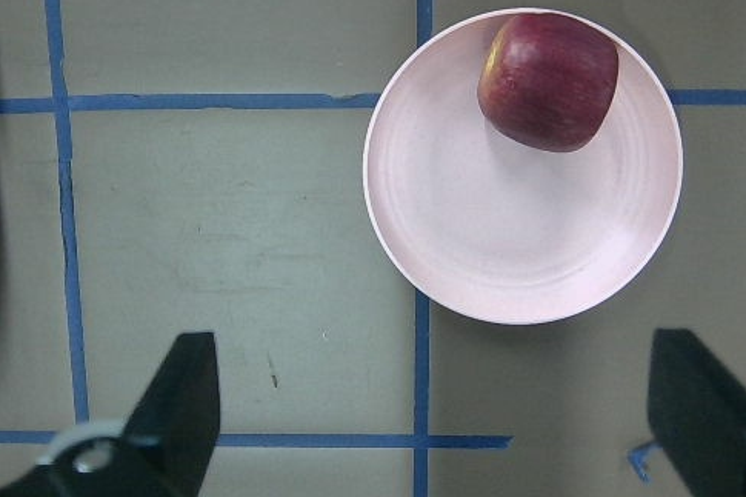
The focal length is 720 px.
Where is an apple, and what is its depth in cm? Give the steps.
Position in the image: (546, 85)
Endpoints: (527, 143), (569, 18)
Span in the image = √((569 - 527)² + (143 - 18)²) = 132 px
Actual span ≈ 7.3 cm
Distance = focal length · actual span / span in the image = 720 · 7.3 / 132 = 39.8 cm
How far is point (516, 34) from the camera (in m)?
0.40
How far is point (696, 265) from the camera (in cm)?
48.2
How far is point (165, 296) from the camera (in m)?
0.49
